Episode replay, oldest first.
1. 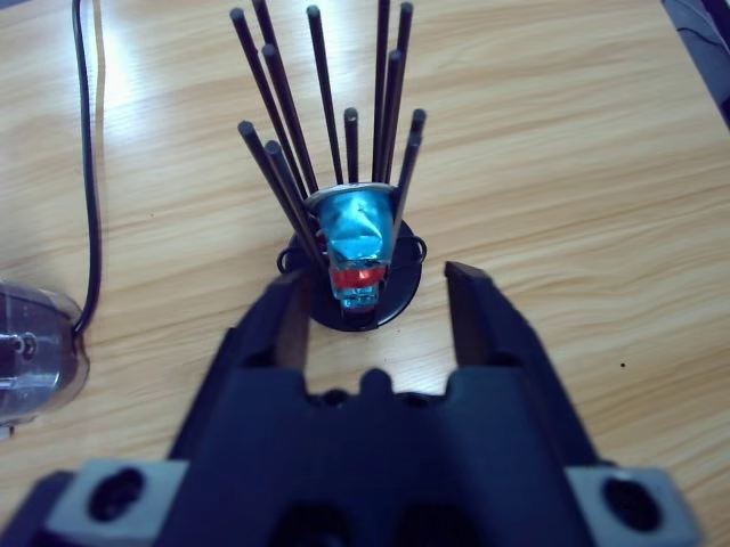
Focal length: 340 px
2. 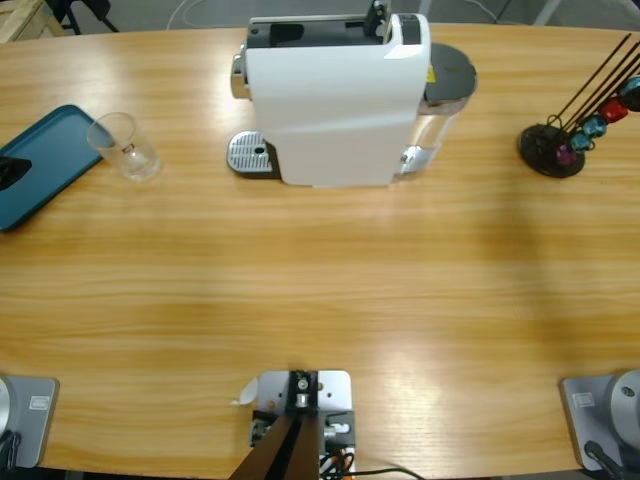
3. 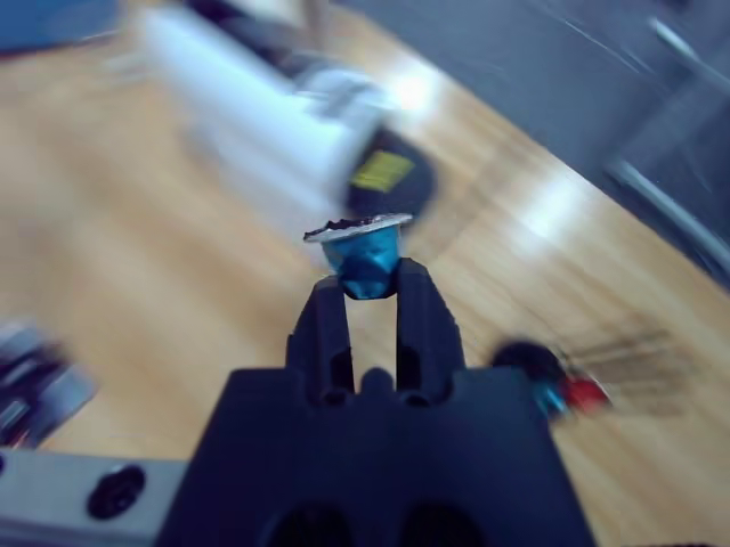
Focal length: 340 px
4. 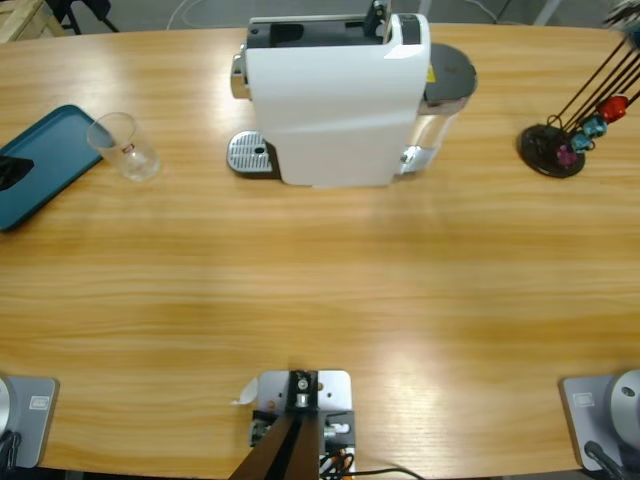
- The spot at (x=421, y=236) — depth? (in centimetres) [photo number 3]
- Approximately 48 centimeters.
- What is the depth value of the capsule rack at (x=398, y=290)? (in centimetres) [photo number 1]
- Around 27 centimeters.
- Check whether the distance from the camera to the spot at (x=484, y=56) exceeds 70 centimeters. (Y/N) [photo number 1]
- N
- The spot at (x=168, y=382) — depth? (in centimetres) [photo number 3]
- 37 centimeters or so.
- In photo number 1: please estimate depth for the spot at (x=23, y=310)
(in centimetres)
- That's 22 centimeters.
